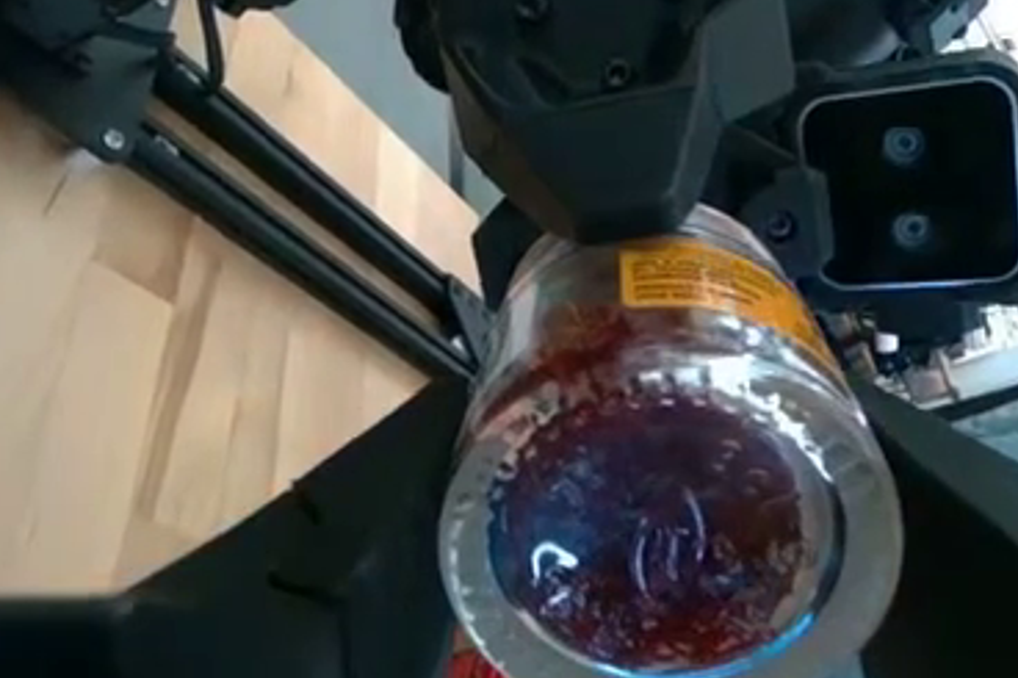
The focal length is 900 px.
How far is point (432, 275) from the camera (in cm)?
64.1
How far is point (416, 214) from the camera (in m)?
0.678
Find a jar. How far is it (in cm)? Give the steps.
Pixel: (670, 518)
Edges: (443, 519), (869, 436)
Apparent span = sqrt((869 - 443)^2 + (519 - 436)^2) = 434 px
True span: about 3.7 cm
Depth = focal length * true span / apparent span = 900 * 3.7 / 434 = 7.7 cm
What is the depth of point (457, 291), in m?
0.657
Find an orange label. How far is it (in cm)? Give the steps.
Pixel: (681, 272)
Edges: (620, 260), (810, 319)
Apparent span = sqrt((810 - 620)^2 + (319 - 260)^2) = 199 px
True span: about 2.0 cm
Depth = focal length * true span / apparent span = 900 * 2.0 / 199 = 9.0 cm
